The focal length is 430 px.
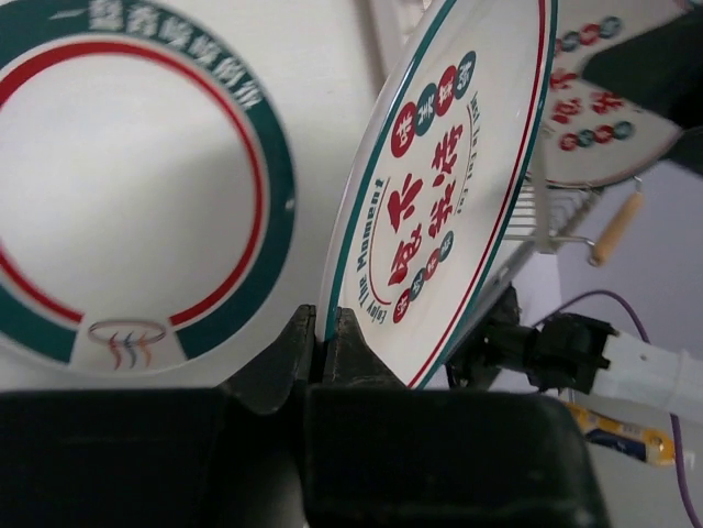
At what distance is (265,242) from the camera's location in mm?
301

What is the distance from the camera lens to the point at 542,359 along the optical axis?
1.687ft

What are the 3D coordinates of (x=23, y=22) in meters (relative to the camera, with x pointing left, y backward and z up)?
(0.142, -0.190, 0.109)

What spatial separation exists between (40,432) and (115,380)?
0.772ft

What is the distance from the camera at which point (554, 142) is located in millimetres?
449

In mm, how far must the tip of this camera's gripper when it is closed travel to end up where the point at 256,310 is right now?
156

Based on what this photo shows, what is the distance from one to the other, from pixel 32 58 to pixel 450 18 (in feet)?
0.620

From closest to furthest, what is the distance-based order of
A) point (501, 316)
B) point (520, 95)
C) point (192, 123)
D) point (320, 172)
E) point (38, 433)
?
point (38, 433), point (520, 95), point (192, 123), point (320, 172), point (501, 316)

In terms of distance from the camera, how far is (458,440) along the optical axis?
3.1 cm

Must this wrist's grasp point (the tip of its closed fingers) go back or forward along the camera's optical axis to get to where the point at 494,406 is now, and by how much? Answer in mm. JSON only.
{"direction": "back", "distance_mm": 116}

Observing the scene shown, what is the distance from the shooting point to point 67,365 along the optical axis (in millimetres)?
216

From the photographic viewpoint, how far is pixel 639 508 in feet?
2.883

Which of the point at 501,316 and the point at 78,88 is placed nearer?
the point at 78,88

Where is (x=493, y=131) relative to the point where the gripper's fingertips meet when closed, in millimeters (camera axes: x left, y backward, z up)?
(-83, -72, 87)

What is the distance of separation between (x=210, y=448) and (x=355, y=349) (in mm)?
67

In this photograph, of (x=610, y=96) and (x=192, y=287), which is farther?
(x=610, y=96)

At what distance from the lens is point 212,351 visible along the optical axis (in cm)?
27.6

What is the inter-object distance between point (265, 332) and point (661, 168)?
0.623 m

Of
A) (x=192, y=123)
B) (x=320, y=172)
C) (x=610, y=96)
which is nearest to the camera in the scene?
(x=192, y=123)

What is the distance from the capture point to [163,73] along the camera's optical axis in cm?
24.2

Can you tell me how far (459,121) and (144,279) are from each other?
197 millimetres

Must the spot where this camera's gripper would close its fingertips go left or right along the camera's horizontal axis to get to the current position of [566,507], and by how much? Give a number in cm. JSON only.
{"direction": "right", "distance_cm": 2.0}

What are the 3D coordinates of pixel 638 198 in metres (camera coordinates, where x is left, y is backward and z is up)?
(-0.292, -0.422, 0.069)

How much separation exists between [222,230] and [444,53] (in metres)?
0.191

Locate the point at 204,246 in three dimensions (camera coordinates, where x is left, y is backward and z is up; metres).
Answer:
(0.091, -0.283, 0.014)

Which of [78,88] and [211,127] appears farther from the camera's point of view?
[211,127]

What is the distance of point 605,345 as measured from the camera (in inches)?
18.98
